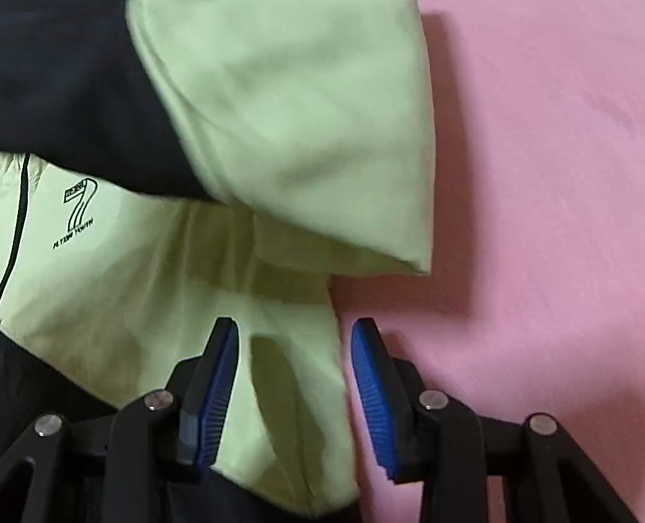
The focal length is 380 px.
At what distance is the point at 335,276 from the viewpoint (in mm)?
161

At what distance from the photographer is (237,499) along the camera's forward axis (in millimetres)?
124

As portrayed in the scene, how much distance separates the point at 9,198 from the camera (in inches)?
11.79

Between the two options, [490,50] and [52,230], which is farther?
[52,230]

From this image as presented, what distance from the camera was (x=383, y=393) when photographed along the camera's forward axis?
0.281 feet

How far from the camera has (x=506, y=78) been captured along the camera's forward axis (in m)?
0.17

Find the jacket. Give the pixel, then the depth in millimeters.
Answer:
[107,286], 197 millimeters

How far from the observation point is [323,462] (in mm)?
123

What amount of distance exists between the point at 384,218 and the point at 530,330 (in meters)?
0.08

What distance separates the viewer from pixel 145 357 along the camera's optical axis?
6.63 inches

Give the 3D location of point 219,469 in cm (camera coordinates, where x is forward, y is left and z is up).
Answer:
(13.2, 4.0, -8.5)

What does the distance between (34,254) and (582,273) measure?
362 mm

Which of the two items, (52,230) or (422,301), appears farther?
(52,230)

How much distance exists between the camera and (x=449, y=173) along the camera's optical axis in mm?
164

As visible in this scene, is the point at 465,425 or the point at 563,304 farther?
the point at 563,304

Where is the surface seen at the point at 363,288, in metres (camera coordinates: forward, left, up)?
(0.155, -0.017, -0.011)

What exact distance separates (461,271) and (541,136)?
8.2 cm

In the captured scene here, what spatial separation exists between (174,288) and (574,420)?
18.7 cm
